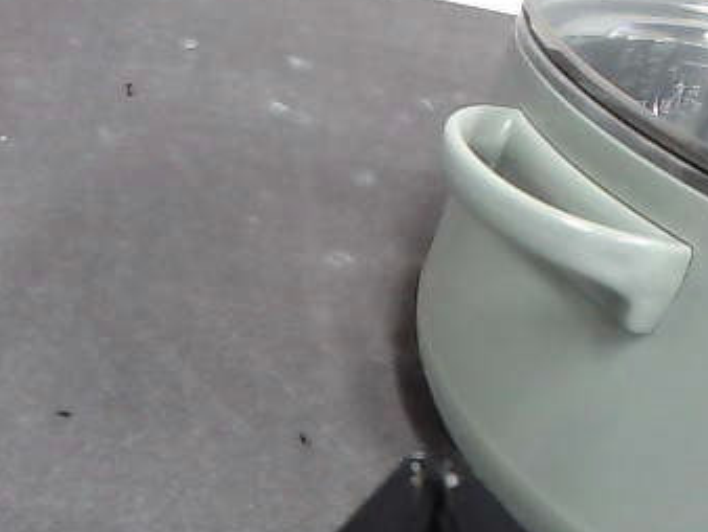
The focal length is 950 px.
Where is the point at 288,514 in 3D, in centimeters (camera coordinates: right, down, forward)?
(-1.9, 7.4, 28.4)

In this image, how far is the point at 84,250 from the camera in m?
0.373

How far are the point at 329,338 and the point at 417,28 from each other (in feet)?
1.310

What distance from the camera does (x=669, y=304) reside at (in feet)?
0.713

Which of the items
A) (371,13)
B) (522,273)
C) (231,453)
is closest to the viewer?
(522,273)

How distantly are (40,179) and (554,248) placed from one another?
0.263 meters

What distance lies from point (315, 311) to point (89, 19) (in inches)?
11.16

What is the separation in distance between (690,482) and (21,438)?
19.0 cm

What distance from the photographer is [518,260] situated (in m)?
0.256

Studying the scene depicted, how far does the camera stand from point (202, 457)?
296mm

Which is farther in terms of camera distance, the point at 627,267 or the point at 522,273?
the point at 522,273

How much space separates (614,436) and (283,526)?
102 millimetres

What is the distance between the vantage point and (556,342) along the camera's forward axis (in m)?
0.246

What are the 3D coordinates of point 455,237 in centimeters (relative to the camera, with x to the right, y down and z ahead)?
(3.2, -0.9, 29.9)

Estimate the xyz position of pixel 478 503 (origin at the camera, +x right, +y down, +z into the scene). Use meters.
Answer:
(0.015, 0.028, 0.110)

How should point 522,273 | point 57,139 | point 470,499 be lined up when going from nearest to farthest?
point 470,499
point 522,273
point 57,139

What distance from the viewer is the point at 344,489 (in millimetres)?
296

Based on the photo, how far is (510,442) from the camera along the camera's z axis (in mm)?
266

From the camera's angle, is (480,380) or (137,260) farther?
(137,260)

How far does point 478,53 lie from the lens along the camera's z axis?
68.5 cm

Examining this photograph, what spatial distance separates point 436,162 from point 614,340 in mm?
291

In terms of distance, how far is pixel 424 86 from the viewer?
60.2 cm

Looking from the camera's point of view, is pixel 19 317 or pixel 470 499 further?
pixel 19 317
